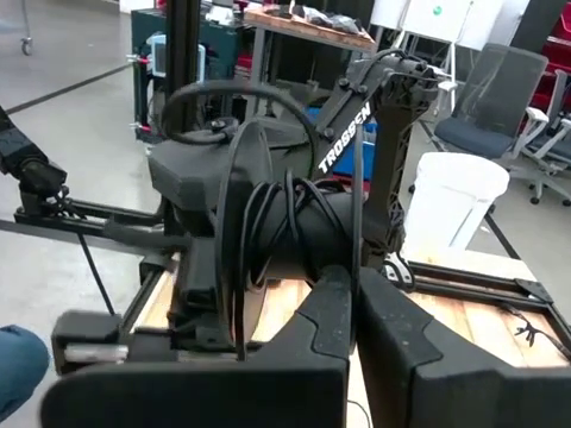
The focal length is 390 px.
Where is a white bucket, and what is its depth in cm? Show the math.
Position in the image: (460, 183)
Opposite edges: (411, 199), (483, 216)
Apparent size = √((483 - 411)² + (216 - 199)²) = 74 px
True size ≈ 36.2 cm
Distance = focal length · true size / apparent size = 390 · 36.2 / 74 = 190.8 cm
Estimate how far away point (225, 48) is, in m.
2.272
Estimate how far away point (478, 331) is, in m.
0.681
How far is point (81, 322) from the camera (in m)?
0.230
